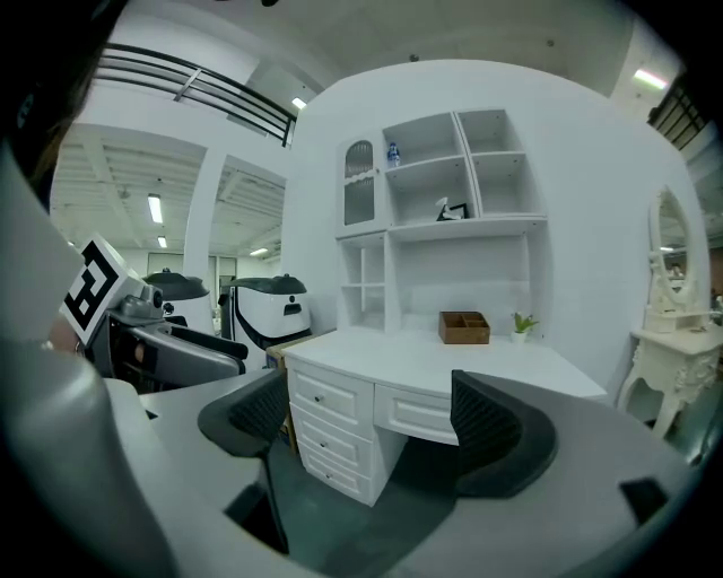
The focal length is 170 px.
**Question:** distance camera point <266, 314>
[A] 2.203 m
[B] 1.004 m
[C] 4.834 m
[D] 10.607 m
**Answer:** B

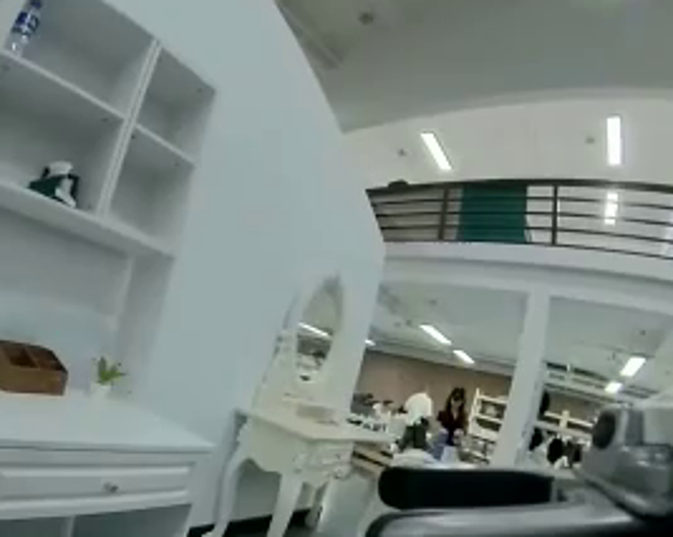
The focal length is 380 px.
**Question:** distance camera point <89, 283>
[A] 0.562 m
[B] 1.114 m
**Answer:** B

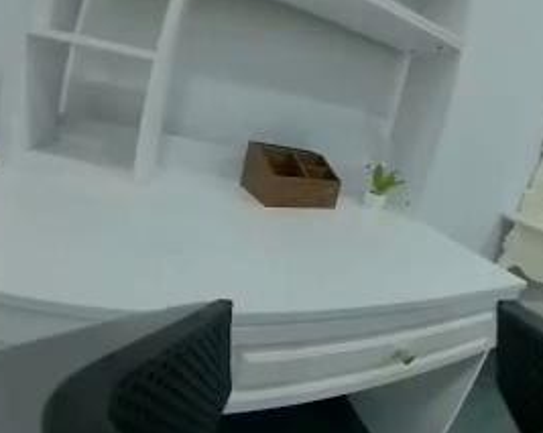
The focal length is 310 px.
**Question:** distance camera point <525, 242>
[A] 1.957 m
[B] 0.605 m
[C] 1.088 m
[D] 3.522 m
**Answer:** C

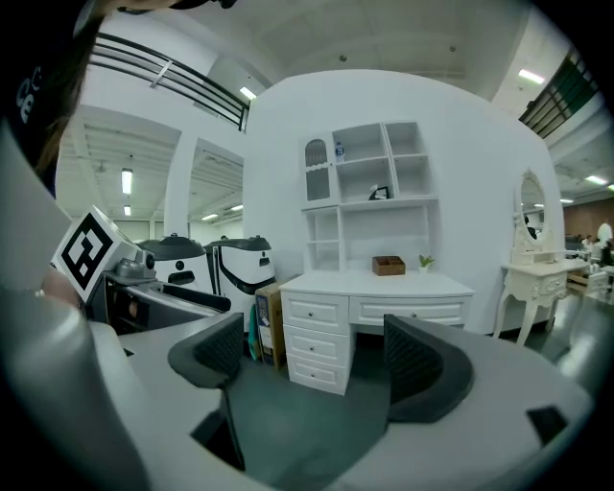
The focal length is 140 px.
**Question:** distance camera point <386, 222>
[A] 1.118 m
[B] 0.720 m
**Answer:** A

